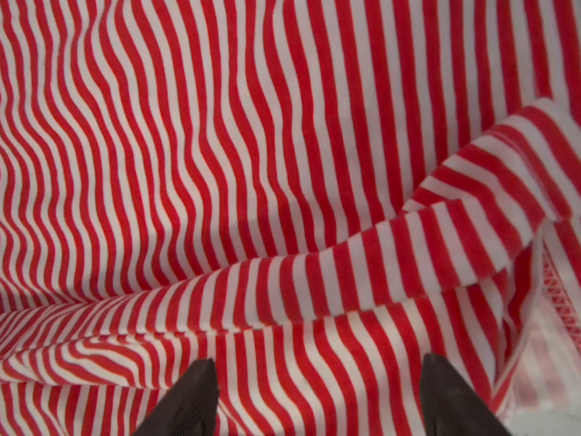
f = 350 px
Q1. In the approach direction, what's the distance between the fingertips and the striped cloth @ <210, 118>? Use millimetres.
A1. About 85mm.

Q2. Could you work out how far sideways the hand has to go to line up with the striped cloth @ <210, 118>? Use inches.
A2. 1.7in left.

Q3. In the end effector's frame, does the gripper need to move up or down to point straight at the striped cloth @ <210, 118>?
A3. Up.

